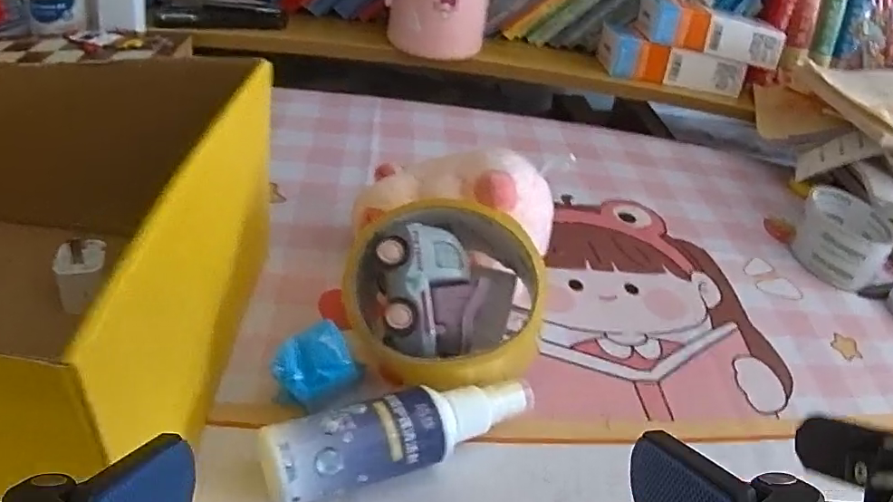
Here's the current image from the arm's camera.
- A crop window is centered on the white charger plug located at [78, 272]. To re-center it on the blue crumpled wad located at [311, 360], which way should it slide, left or right?
- Right
- After a 90-degree clockwise rotation of the image, is the small spray bottle located at [390, 436] positioned above or below the white charger plug located at [78, 272]?
- Below
- Reading the image from its top edge downward, does the blue crumpled wad located at [311, 360] come after the white charger plug located at [78, 272]?
- Yes
- If this photo were printed and then turned round through a half circle, which side would the blue crumpled wad located at [311, 360] be on, left or right?
- Right
